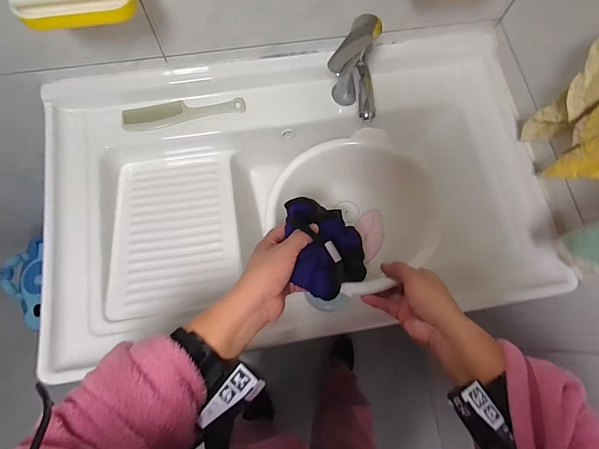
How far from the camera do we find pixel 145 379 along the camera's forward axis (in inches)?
12.28

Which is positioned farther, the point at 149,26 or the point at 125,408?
the point at 149,26

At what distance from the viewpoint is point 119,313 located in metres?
0.582

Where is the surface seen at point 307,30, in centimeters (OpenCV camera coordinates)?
(1.5, -33.6, 63.5)

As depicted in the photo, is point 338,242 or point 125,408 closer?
point 125,408

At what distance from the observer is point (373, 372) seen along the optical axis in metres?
1.343

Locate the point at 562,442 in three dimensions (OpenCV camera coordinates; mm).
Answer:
(221, 184, 309)

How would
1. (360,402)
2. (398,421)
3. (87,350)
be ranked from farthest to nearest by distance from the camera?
(398,421), (360,402), (87,350)

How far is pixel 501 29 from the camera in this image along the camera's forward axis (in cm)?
67.8

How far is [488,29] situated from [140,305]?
0.802m

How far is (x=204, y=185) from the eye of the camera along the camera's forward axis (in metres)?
0.694

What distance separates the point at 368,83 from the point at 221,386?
461 mm

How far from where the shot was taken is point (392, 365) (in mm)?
1322

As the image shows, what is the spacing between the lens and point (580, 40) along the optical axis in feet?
1.825

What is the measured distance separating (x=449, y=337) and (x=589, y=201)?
0.351 meters

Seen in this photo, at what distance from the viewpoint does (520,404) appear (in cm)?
33.1

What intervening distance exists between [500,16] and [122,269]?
79.8 centimetres

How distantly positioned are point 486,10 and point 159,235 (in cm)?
70.6

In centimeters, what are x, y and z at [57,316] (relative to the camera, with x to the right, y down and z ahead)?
(-35.3, 13.5, 53.5)

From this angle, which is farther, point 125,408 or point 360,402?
point 360,402

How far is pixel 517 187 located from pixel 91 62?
0.749 metres

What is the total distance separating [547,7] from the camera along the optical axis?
57.3 centimetres

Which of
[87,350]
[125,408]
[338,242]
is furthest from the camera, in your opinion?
[87,350]
